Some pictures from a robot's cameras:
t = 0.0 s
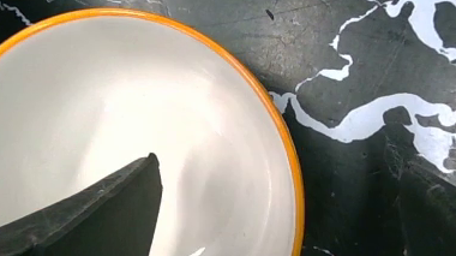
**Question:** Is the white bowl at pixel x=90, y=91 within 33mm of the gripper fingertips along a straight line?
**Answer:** nope

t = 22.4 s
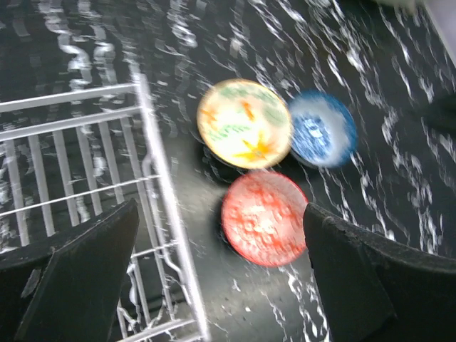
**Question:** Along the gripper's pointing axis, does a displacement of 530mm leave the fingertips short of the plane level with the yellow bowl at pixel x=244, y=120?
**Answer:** nope

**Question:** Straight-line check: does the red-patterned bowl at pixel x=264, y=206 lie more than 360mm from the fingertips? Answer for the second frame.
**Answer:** nope

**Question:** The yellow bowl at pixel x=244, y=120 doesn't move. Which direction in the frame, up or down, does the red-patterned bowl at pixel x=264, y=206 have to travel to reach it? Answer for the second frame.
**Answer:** up

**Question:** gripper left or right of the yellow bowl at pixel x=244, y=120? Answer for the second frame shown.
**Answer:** left

